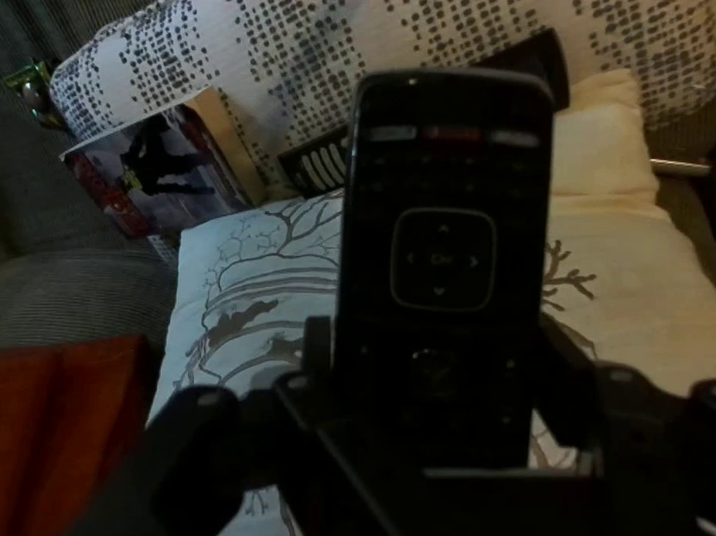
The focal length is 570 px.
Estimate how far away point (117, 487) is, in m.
0.092
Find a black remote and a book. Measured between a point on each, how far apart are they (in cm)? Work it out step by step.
Black remote: at (449, 136), depth: about 13.7 cm
Book: at (168, 174), depth: about 51.1 cm
Difference in the image plane: about 18.3 cm
Depth difference = 51.1 - 13.7 = 37.4 cm
Total distance = sqrt(difference in the image plane^2 + depth difference^2) = sqrt(18.3^2 + 37.4^2) = 41.6 cm
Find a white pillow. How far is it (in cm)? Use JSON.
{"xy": [632, 298], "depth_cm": 33.0}
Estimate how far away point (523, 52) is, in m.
0.408
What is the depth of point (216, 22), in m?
0.466
